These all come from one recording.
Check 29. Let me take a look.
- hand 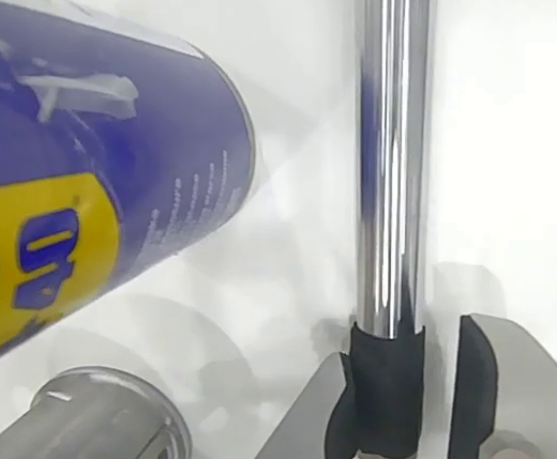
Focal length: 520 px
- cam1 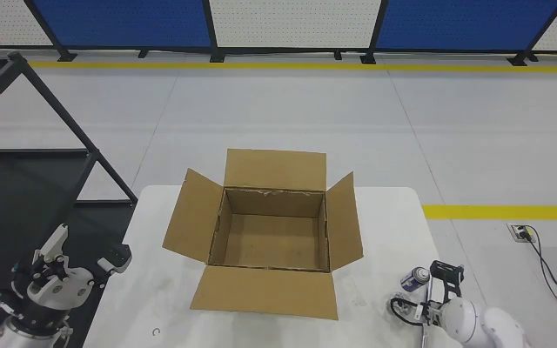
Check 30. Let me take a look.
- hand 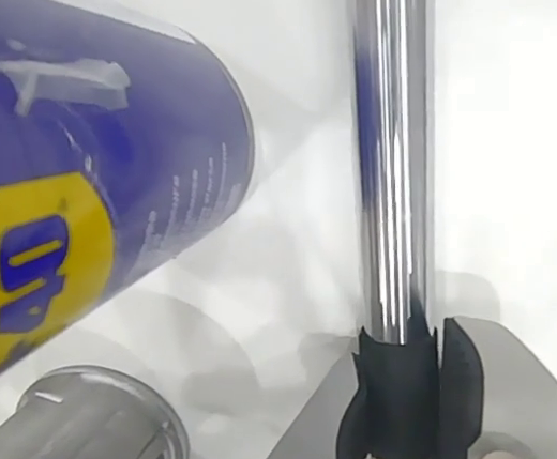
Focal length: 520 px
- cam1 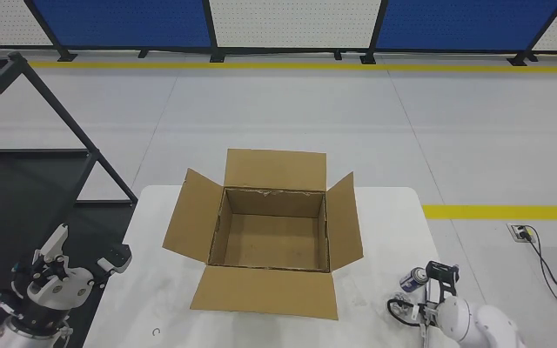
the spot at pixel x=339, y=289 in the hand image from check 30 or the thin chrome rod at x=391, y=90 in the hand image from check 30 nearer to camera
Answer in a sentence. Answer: Measured from the camera, the closer of the spot at pixel x=339, y=289 in the hand image from check 30 and the thin chrome rod at x=391, y=90 in the hand image from check 30 is the thin chrome rod at x=391, y=90 in the hand image from check 30.
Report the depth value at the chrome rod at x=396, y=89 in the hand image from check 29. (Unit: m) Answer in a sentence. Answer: The chrome rod at x=396, y=89 in the hand image from check 29 sits 0.096 m from the camera.
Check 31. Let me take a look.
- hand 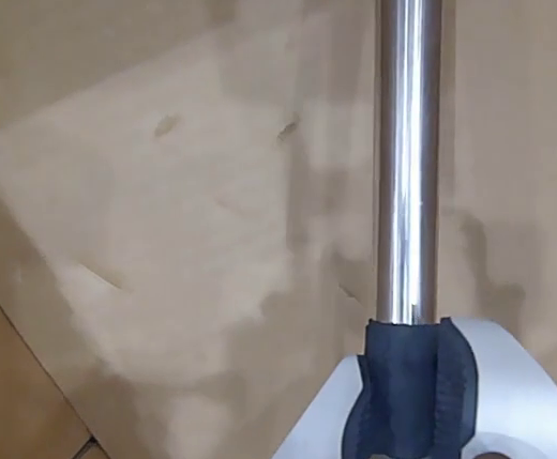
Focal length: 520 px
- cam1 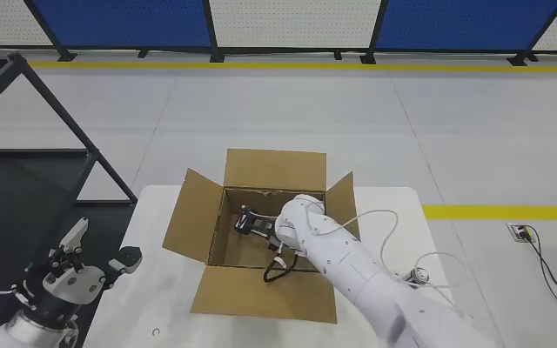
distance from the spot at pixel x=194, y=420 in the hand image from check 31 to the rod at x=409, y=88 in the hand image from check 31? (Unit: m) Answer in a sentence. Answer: A string stretched from the spot at pixel x=194, y=420 in the hand image from check 31 to the rod at x=409, y=88 in the hand image from check 31 would measure 0.141 m.
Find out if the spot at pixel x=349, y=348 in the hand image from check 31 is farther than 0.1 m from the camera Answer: Yes.
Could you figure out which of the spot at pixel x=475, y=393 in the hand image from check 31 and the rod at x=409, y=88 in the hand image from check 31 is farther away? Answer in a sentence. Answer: Between the spot at pixel x=475, y=393 in the hand image from check 31 and the rod at x=409, y=88 in the hand image from check 31, the object deeper in the scene is the rod at x=409, y=88 in the hand image from check 31.
